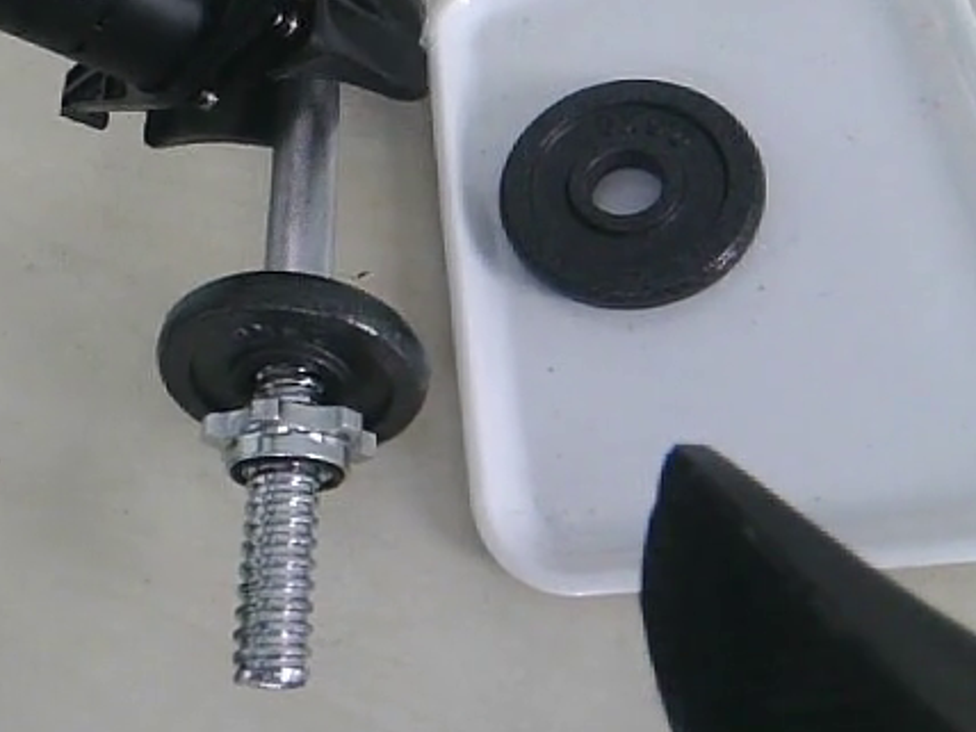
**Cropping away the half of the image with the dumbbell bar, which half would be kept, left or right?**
right

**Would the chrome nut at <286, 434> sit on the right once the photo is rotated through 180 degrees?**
yes

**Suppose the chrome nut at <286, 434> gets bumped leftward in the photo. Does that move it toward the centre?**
no

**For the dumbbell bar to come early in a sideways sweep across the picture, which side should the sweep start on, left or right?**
left

